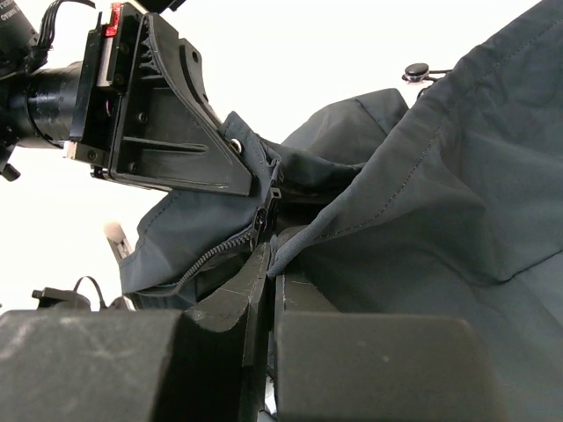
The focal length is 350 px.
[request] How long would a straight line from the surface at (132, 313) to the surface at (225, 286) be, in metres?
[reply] 0.065 metres
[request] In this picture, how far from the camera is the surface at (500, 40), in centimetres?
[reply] 22.8 centimetres
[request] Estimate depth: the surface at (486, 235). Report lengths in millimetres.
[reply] 239 millimetres
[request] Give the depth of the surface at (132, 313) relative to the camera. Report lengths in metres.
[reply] 0.034 metres
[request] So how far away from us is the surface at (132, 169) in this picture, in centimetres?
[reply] 20.0 centimetres
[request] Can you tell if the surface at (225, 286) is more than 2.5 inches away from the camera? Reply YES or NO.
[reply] YES
